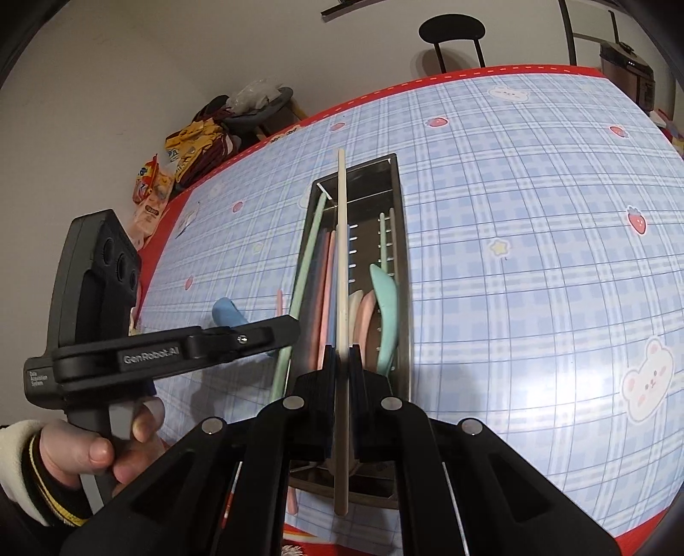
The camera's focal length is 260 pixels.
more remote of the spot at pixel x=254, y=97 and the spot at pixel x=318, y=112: The spot at pixel x=318, y=112
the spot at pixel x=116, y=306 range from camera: 12.4 cm
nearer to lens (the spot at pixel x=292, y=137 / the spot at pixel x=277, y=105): The spot at pixel x=292, y=137
